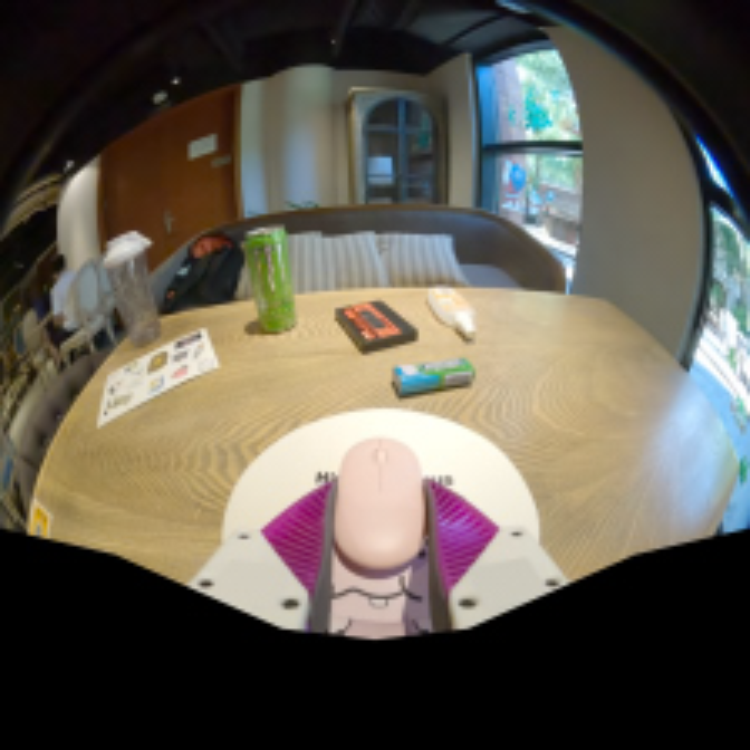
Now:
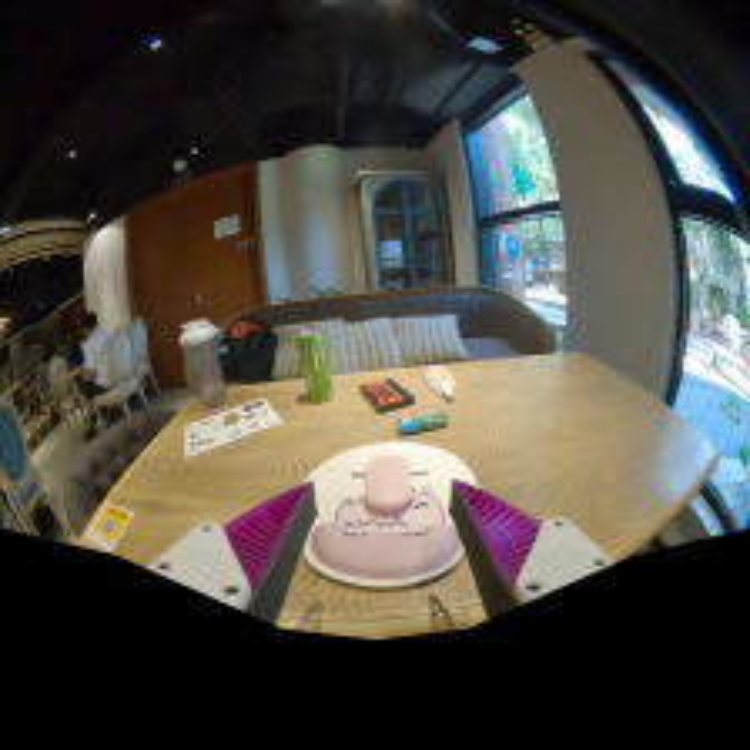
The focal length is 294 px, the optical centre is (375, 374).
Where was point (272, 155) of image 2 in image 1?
[259, 76]
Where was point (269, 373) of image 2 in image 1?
[232, 293]
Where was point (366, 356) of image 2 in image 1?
[345, 273]
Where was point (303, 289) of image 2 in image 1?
[279, 205]
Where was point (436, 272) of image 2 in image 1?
[428, 195]
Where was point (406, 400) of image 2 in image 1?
[405, 334]
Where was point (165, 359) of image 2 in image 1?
hidden
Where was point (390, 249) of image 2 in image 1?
[379, 166]
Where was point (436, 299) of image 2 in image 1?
[430, 217]
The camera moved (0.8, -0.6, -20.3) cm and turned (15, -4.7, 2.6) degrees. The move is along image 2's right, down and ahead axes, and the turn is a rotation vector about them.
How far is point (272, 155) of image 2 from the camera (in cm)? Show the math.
Match in image 1: (259, 76)
Lens distortion: too large to triangulate
Depth ≈ 242.4 cm
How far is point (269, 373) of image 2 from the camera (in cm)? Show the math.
Match in image 1: (232, 293)
Lens distortion: too large to triangulate
Depth ≈ 139.5 cm
